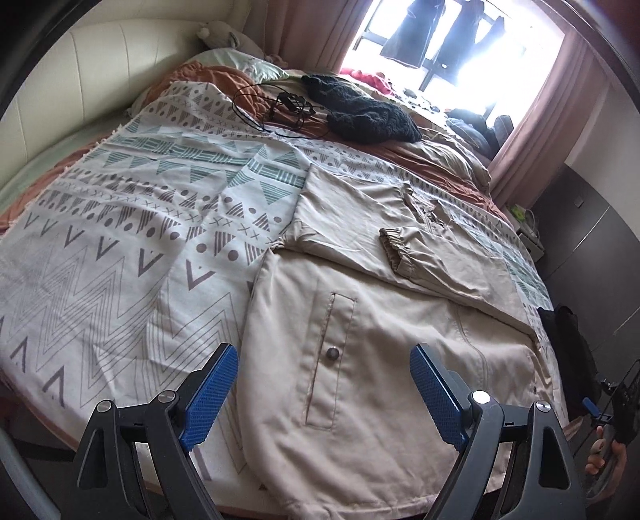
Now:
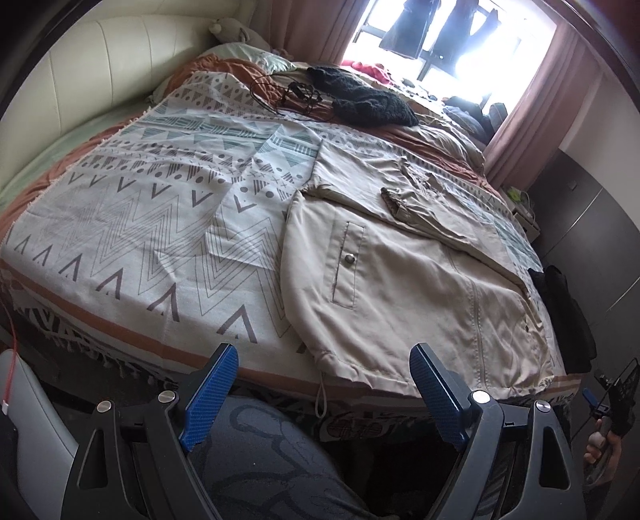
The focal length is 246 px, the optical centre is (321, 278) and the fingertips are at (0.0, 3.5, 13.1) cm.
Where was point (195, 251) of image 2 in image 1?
[136, 349]
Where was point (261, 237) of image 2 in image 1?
[216, 327]
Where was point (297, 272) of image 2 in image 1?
[258, 397]
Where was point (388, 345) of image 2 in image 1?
[372, 470]
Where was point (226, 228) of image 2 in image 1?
[170, 318]
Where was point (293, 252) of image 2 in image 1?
[253, 364]
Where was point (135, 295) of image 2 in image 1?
[77, 406]
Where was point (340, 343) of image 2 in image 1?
[311, 483]
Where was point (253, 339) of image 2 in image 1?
[206, 476]
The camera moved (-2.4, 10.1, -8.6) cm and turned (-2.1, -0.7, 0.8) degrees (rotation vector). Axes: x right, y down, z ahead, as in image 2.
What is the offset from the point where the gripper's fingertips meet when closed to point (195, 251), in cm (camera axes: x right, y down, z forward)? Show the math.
Match in image 1: (136, 349)
Lens distortion: too large to triangulate
Depth by eye ~ 27.7 cm
Right of the camera ~ -15.7 cm
Down from the camera ~ -3.5 cm
Offset = (right, down, depth) - fingertips = (-15.7, -3.5, 27.7) - (0.0, 3.5, 13.1) = (-15.7, -7.0, 14.6) cm
If I closed now, would that point be between the fingertips? no
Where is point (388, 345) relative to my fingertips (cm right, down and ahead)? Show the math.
Match in image 1: (372, 470)
Lens distortion: too large to triangulate
Depth by eye ~ 26.9 cm
Right of the camera ~ 7.7 cm
Down from the camera ~ 7.7 cm
Offset = (right, down, depth) - fingertips = (7.7, 7.7, 26.9) - (0.0, 3.5, 13.1) = (7.7, 4.2, 13.8) cm
If I closed now, would that point be between the fingertips? no
